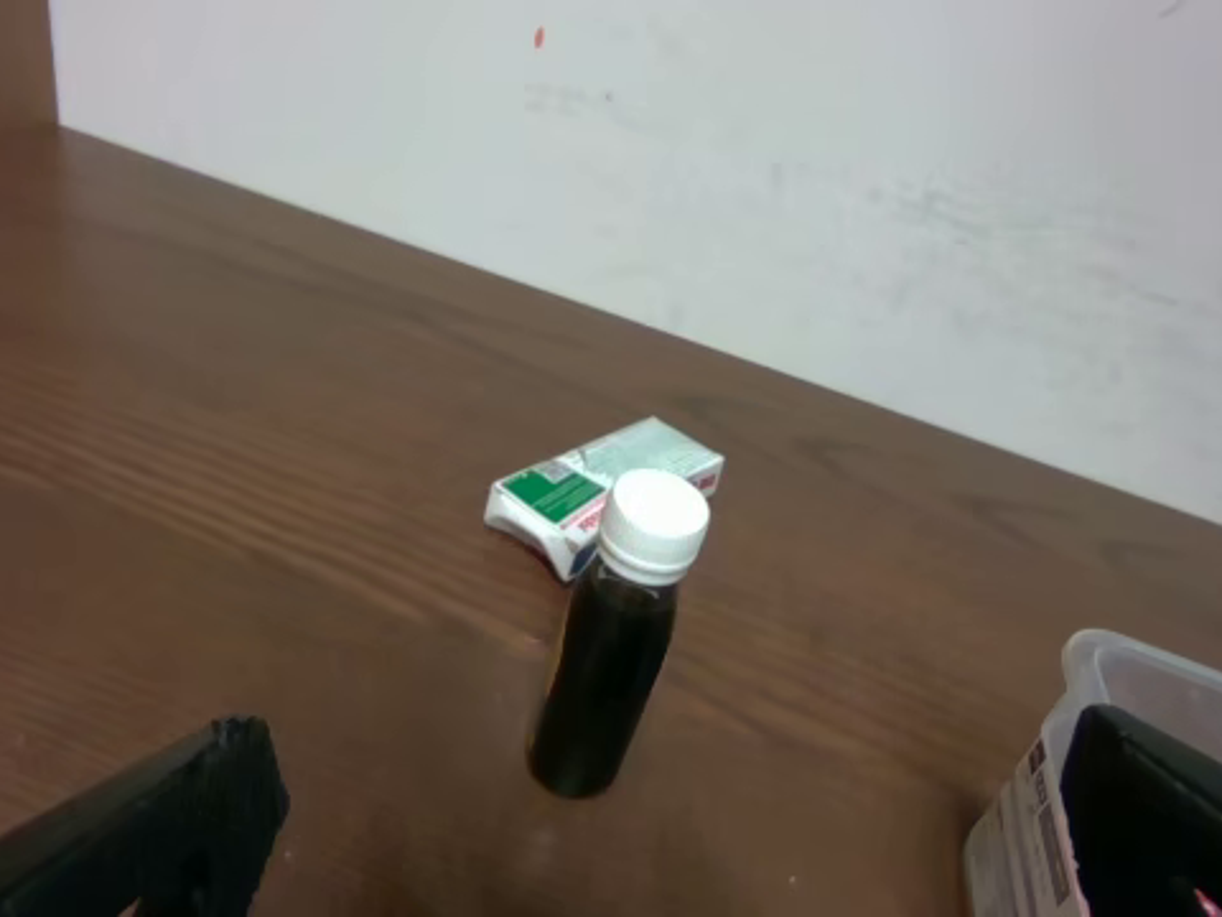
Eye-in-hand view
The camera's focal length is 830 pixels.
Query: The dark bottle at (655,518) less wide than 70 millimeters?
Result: Yes.
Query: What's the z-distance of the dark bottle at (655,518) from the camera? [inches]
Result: 9.1 inches.
